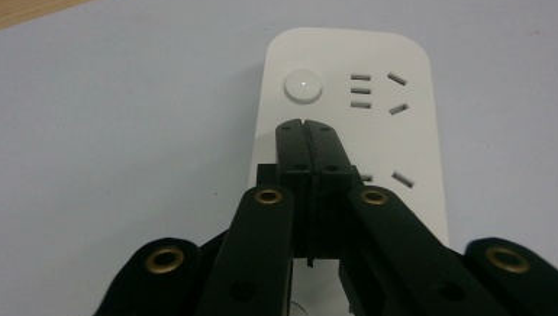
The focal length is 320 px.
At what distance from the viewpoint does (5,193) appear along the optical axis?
0.466 feet

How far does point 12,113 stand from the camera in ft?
0.523

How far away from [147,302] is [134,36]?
16.9 cm

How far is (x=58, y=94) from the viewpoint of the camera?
0.536ft

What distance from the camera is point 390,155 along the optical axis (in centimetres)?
11.5

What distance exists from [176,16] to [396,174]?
15.3 centimetres

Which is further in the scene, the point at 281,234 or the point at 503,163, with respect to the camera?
the point at 503,163

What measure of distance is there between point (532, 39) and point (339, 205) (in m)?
0.176

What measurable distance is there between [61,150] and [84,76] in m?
0.044

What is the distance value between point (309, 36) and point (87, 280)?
0.137m

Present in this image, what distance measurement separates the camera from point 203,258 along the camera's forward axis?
0.206 feet

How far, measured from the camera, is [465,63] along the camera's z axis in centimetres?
16.9

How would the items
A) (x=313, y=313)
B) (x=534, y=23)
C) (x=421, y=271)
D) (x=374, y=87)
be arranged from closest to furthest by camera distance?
(x=421, y=271) → (x=313, y=313) → (x=374, y=87) → (x=534, y=23)

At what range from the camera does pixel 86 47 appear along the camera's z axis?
0.176 m

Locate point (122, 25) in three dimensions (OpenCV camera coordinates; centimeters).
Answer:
(-9.0, -7.6, 18.2)

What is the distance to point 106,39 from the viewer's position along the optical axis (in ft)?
0.584

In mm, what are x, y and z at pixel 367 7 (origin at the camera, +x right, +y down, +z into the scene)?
(52, -88, 186)

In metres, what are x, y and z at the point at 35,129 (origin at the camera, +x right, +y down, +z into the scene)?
(-0.120, -0.014, 0.155)

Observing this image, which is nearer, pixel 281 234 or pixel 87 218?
pixel 281 234

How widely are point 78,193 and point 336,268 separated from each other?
120 mm

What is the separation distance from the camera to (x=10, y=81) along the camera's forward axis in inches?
6.60

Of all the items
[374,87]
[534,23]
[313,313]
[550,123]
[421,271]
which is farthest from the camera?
[534,23]

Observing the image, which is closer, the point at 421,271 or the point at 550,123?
the point at 421,271
